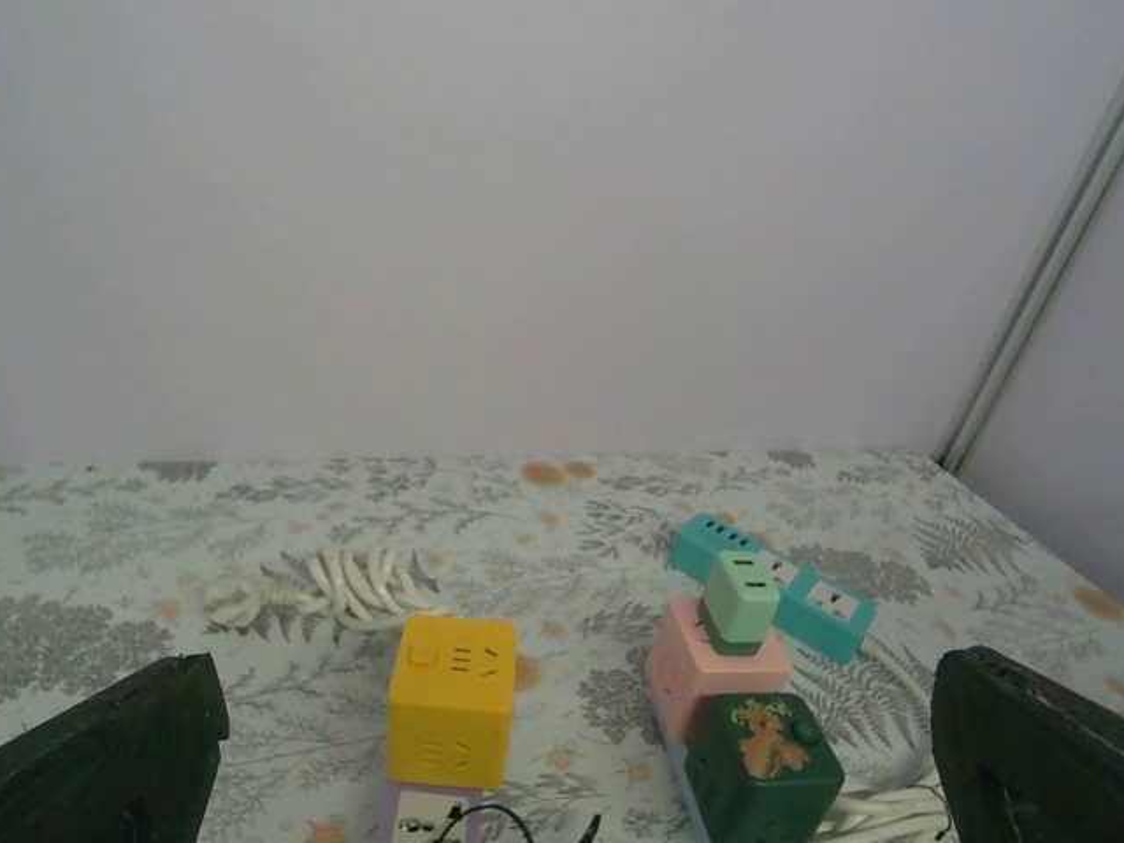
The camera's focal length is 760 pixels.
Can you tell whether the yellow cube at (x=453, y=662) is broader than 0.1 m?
No
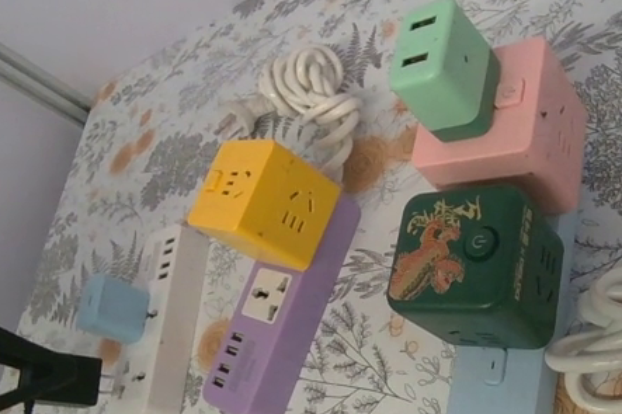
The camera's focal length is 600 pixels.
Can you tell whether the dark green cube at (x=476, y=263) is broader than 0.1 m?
No
